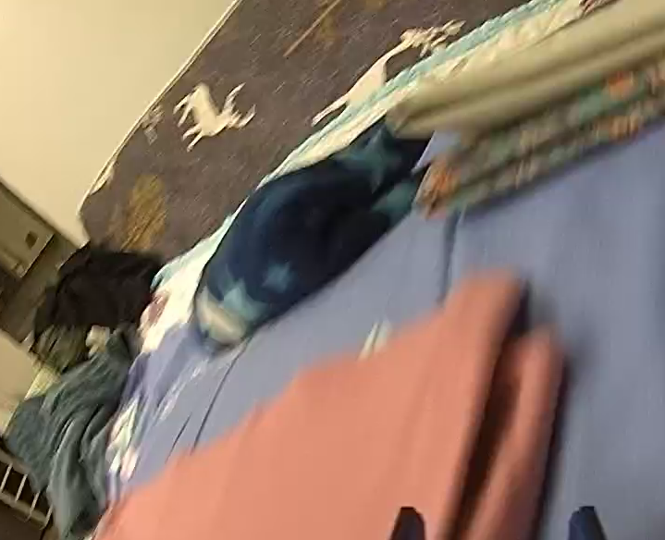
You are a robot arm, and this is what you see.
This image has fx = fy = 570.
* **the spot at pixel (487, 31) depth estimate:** 75.7 centimetres.
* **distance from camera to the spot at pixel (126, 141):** 156.0 centimetres.
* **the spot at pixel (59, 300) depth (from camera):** 144.6 centimetres.
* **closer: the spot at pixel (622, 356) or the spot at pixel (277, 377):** The spot at pixel (622, 356).
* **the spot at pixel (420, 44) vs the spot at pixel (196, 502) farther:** The spot at pixel (420, 44).
